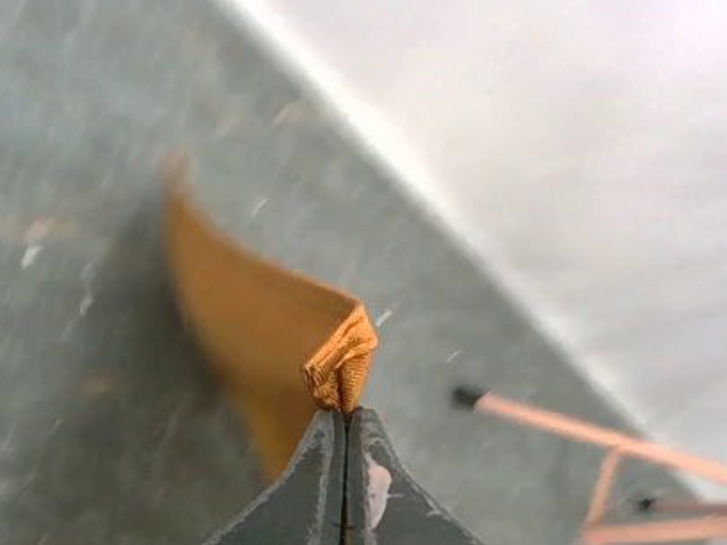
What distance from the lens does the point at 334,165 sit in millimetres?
742

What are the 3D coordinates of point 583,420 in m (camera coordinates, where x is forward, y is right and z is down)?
(0.905, 0.260, 0.176)

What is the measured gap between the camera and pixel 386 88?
29.66 inches

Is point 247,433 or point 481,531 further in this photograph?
point 481,531

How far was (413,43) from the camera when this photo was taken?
713mm

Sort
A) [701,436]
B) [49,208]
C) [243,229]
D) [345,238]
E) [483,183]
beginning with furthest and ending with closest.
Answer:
1. [701,436]
2. [483,183]
3. [345,238]
4. [243,229]
5. [49,208]

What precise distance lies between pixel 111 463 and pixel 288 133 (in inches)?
13.52

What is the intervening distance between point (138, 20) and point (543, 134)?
0.375 metres

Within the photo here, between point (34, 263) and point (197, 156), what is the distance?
17.1 cm

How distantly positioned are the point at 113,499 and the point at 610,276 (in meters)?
0.573

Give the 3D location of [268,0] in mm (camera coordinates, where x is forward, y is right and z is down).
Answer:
(724, -87, -247)

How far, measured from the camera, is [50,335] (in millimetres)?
502

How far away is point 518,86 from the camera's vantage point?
0.712 meters

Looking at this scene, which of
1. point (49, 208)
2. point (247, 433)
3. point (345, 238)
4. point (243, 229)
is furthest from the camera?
point (345, 238)

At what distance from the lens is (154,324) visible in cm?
55.6

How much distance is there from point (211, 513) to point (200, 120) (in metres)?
0.316

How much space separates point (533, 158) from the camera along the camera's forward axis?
762 millimetres

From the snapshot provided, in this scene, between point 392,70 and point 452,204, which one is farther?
point 452,204

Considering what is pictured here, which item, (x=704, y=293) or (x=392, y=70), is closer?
(x=392, y=70)

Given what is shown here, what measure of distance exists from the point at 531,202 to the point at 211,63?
0.346 m

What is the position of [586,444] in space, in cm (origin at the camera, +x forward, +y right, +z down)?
(89.6, 26.2, 20.2)

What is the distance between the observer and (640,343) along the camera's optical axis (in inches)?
35.65

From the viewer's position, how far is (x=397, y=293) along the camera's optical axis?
0.746 metres
